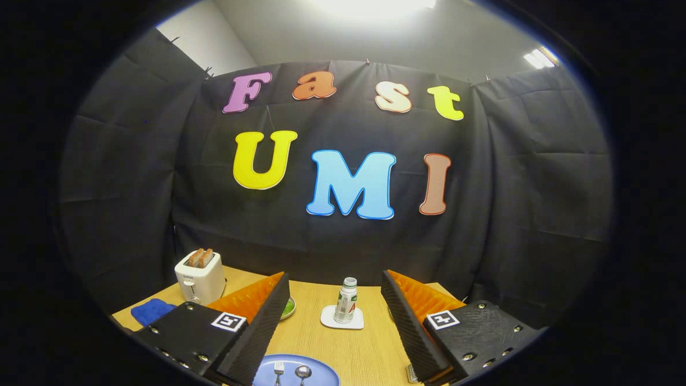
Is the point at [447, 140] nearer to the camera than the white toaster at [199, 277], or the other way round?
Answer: The white toaster at [199, 277].
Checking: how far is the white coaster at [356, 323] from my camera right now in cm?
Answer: 46 cm.
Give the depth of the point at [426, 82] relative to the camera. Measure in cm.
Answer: 78 cm.
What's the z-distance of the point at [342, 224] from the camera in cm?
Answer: 76 cm.
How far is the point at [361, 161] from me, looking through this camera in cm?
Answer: 77 cm.
